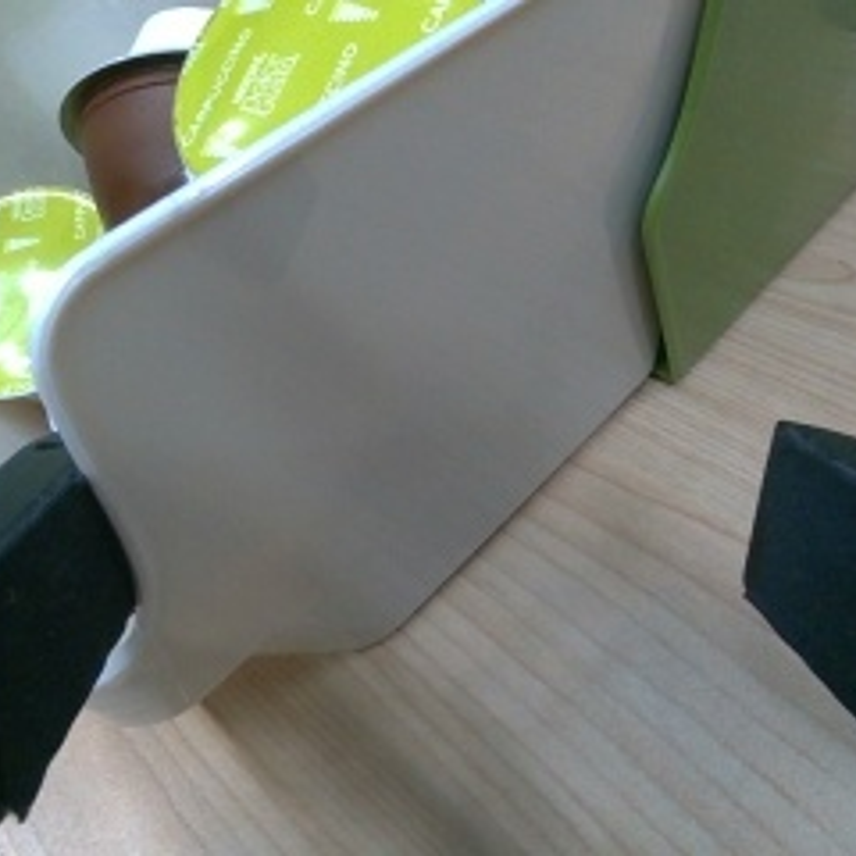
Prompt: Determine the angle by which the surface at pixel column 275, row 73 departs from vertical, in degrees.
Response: 64 degrees

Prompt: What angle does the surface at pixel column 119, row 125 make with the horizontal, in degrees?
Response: 38 degrees

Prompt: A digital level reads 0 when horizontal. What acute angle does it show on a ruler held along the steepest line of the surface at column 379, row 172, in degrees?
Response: 89 degrees

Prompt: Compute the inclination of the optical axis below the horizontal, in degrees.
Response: 49 degrees

